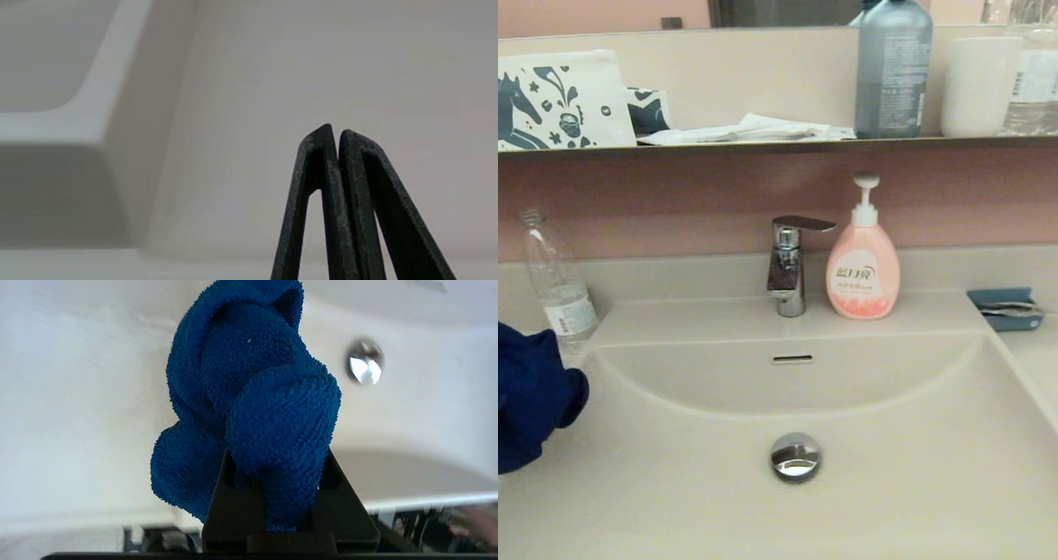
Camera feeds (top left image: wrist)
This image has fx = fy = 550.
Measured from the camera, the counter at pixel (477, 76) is 320 millimeters away.
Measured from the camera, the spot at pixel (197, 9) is 388 millimeters away.
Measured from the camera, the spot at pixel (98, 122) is 208 millimeters away.
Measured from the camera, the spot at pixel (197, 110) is 306 millimeters away.
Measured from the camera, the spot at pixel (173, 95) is 308 millimeters away.
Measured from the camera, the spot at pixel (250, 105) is 308 millimeters away.
